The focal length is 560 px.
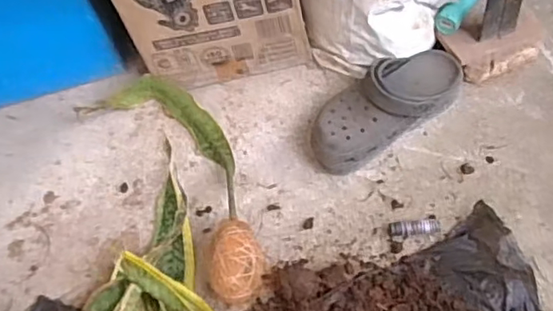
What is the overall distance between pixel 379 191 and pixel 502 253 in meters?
0.17

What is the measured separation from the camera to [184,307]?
55.1cm

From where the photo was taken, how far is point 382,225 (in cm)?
70.6

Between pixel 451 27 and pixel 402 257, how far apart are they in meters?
0.33

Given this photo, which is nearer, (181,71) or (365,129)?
(365,129)

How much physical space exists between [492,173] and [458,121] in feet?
0.31

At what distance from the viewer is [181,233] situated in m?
0.73

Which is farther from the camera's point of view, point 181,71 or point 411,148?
point 181,71

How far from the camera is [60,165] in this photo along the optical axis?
852 mm

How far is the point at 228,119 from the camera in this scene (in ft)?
2.76

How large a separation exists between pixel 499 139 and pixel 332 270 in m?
0.29

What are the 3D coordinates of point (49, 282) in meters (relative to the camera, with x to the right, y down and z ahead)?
(-0.274, 0.152, 0.760)

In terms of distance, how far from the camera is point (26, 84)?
3.095ft

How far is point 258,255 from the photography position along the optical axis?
0.68 m

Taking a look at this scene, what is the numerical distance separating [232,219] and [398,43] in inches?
12.86

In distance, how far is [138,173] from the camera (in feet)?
2.70

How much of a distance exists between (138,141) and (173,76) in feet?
0.35

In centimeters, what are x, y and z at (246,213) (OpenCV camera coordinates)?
(-3.5, 7.4, 76.0)

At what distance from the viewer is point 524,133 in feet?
2.43

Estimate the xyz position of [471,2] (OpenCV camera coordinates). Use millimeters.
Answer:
(287, -224, 780)
